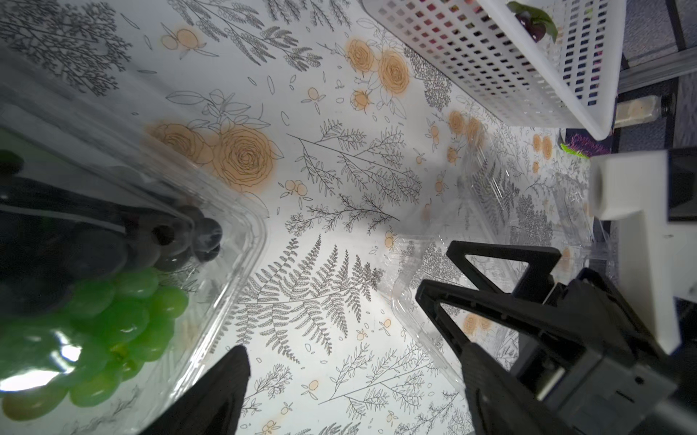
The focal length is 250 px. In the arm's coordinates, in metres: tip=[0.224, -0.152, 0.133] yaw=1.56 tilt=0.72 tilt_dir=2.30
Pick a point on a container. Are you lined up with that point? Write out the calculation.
Container: pixel (131, 189)
Going straight down, the gripper lands at: (271, 283)
Offset right in the picture: about -0.083 m
Offset up in the picture: about 0.065 m
Picture right, in the arm's axes = (cos(yaw), sin(yaw)) = (cos(1.56), sin(1.56)) = (0.011, 1.000)
Picture up, in the arm's axes = (-sin(yaw), cos(yaw)) = (-1.000, 0.011)
Move = offset right * picture right + offset up * picture up = -0.083 * (0.011, 1.000) + 0.065 * (-1.000, 0.011) = (-0.066, -0.082) m
New position = tip + move = (0.224, -0.152) + (-0.066, -0.082) = (0.158, -0.234) m
Length of the move = sqrt((-0.066)^2 + (-0.082)^2) = 0.105 m
Lined up (within 0.02 m)? 0.105 >= 0.02, so no
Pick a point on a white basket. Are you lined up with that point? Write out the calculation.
White basket: pixel (477, 44)
Going straight down, the gripper lands at: (271, 283)
Offset right in the picture: about 0.157 m
Offset up in the picture: about 0.190 m
Picture right, in the arm's axes = (cos(yaw), sin(yaw)) = (cos(1.56), sin(1.56)) = (0.011, 1.000)
Picture up, in the arm's axes = (-sin(yaw), cos(yaw)) = (-1.000, 0.011)
Move = offset right * picture right + offset up * picture up = 0.157 * (0.011, 1.000) + 0.190 * (-1.000, 0.011) = (-0.188, 0.159) m
New position = tip + move = (0.224, -0.152) + (-0.188, 0.159) = (0.036, 0.007) m
Length of the move = sqrt((-0.188)^2 + 0.159^2) = 0.246 m
Lined up (within 0.02 m)? 0.246 >= 0.02, so no
